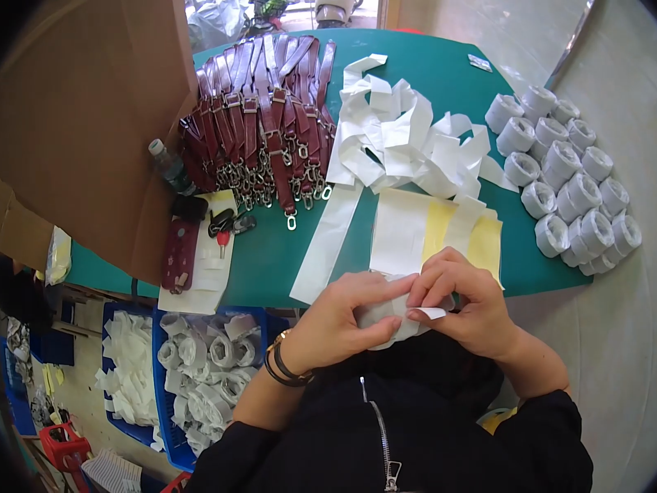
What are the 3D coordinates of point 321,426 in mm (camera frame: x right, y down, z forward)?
(-19, 353, 403)

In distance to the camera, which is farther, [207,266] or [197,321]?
[197,321]

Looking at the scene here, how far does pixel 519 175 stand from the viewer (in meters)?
0.490

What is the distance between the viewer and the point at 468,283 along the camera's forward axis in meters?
0.179

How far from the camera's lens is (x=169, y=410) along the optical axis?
2.166 feet

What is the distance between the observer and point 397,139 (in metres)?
0.518

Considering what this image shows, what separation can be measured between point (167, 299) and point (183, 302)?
47 millimetres

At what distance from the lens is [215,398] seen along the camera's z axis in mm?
614

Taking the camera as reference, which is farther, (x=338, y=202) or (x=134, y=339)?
(x=134, y=339)

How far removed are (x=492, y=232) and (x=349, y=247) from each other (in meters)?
0.316

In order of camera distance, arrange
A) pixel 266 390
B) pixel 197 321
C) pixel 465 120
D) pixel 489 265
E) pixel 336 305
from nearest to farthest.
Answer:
pixel 336 305
pixel 266 390
pixel 489 265
pixel 465 120
pixel 197 321

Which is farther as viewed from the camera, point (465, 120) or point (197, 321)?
point (197, 321)

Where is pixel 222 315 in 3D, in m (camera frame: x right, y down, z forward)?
(-0.372, 0.240, 0.802)

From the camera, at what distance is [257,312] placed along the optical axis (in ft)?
2.524

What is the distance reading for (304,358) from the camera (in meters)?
0.214

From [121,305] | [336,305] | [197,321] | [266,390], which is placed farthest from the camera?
[121,305]

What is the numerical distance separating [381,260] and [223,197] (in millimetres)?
366

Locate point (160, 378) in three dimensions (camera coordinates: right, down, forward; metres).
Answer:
(-0.620, 0.474, 0.674)

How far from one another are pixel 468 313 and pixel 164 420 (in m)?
1.044

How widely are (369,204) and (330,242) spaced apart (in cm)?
11.6

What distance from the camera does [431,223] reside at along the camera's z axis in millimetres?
490

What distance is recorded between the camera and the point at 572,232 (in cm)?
38.9

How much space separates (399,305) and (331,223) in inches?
12.08
